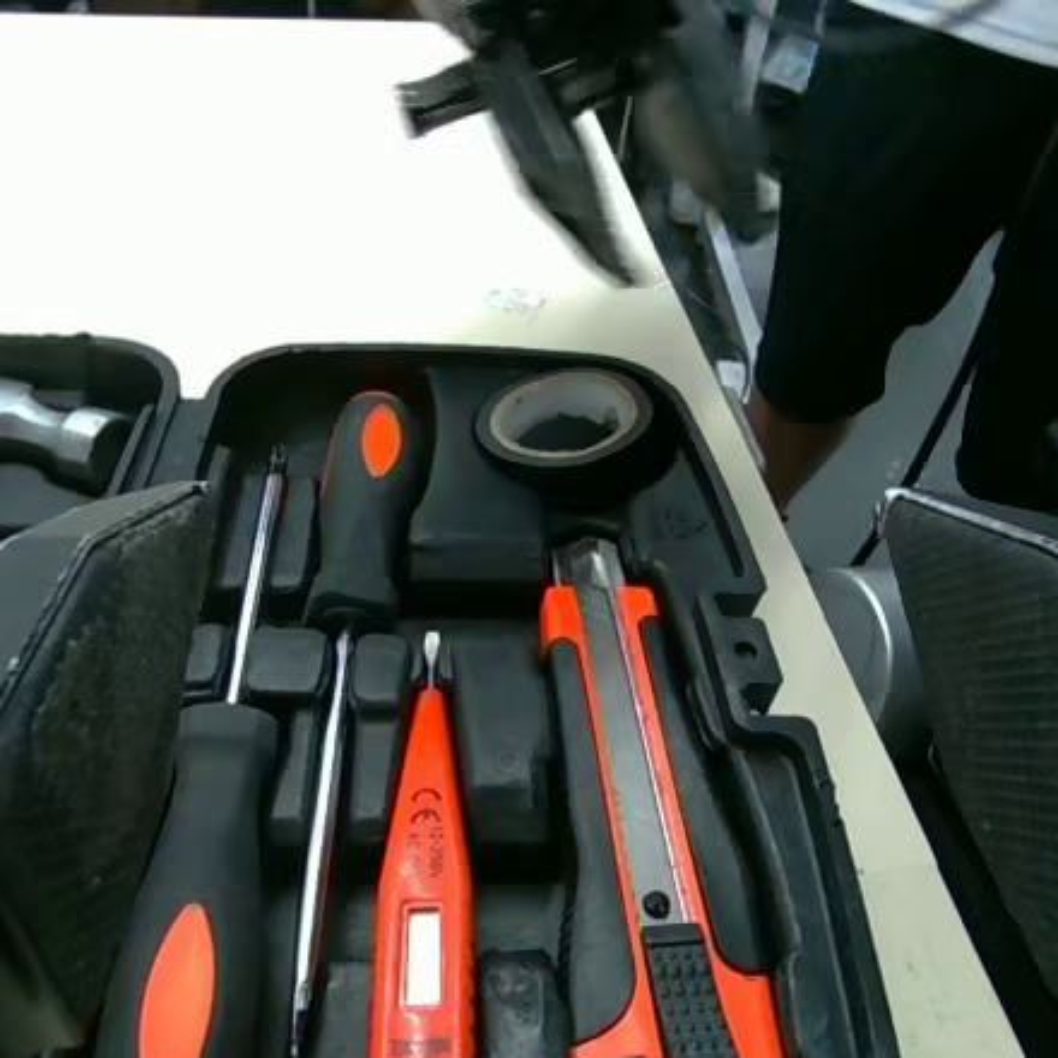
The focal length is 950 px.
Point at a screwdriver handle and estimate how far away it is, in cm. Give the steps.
Position in the image: (373, 455)
Opposite edges: (319, 507), (407, 521)
Apparent size = sqrt((407 - 319)^2 + (521 - 507)^2) = 89 px
True size: about 2.4 cm
Depth = focal length * true size / apparent size = 950 * 2.4 / 89 = 25.6 cm
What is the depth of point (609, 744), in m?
0.203
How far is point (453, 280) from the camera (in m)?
0.414
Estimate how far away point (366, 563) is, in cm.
23.2
